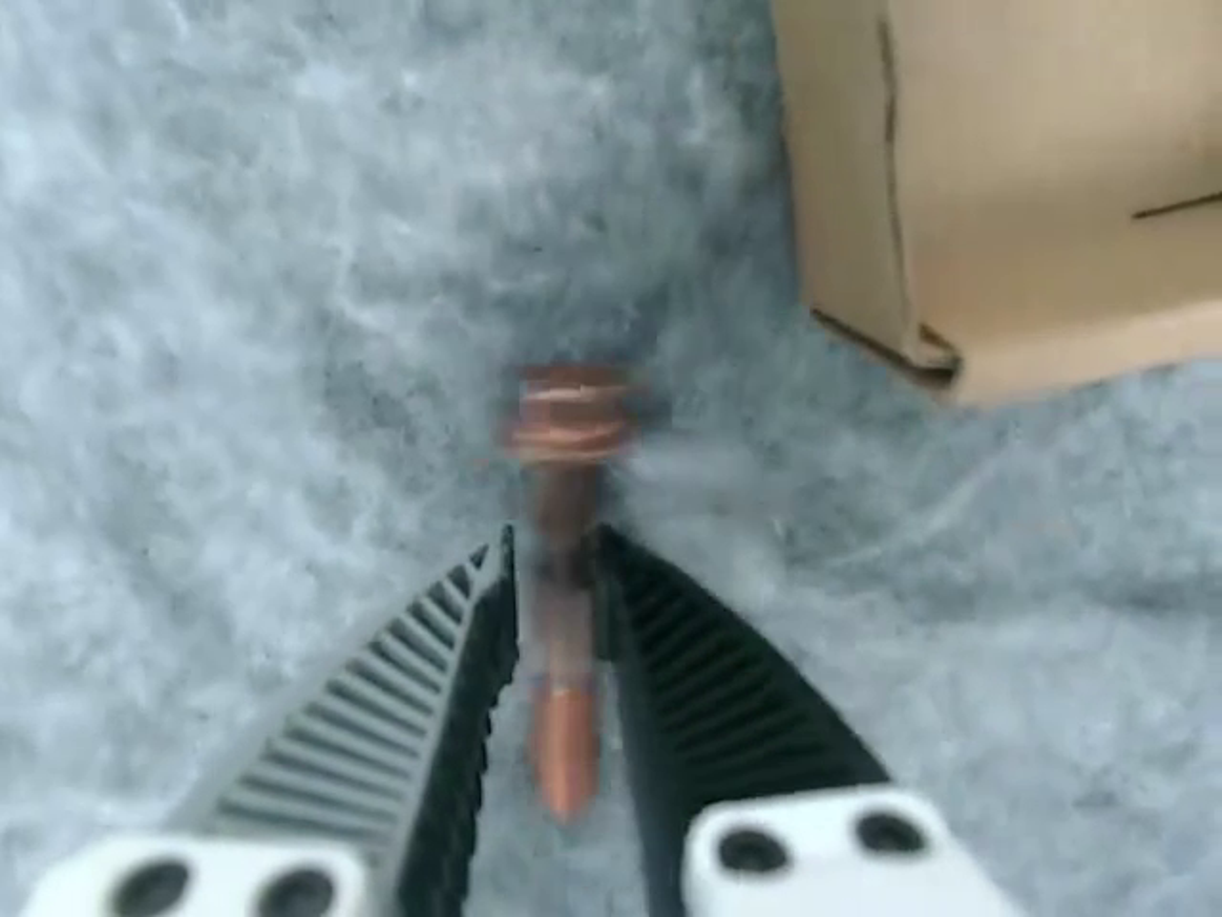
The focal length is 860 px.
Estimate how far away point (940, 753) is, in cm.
14.8
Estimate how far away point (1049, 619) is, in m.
0.142
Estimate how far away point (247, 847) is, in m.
0.072
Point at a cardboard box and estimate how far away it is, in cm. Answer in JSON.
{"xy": [1007, 161], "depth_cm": 12.2}
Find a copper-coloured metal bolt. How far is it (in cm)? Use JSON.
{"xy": [569, 428], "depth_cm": 11.7}
